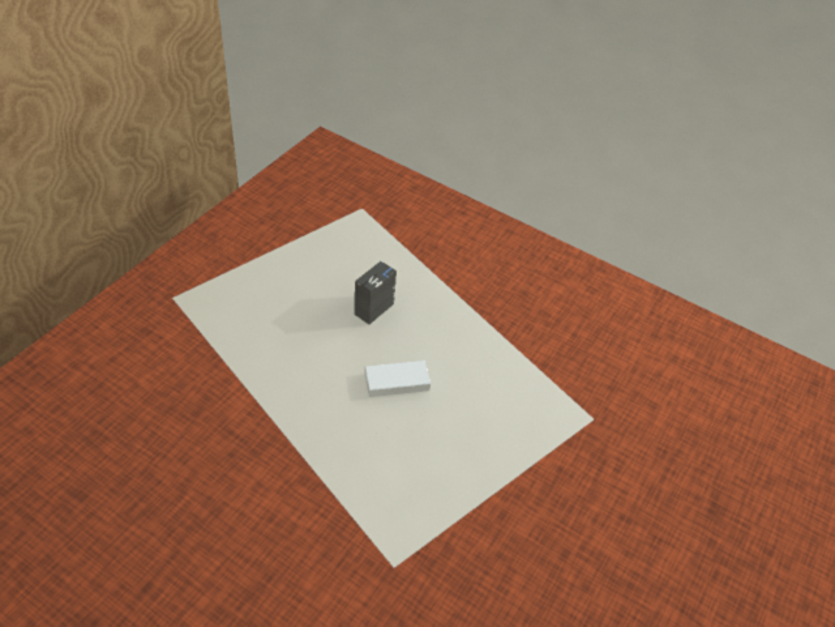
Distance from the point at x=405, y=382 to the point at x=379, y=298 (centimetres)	10.2 cm
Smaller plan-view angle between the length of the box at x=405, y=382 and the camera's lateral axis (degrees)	11°
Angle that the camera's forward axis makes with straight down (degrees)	42°
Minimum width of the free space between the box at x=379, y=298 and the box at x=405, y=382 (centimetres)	6.5 cm
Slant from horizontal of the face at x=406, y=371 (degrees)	0°
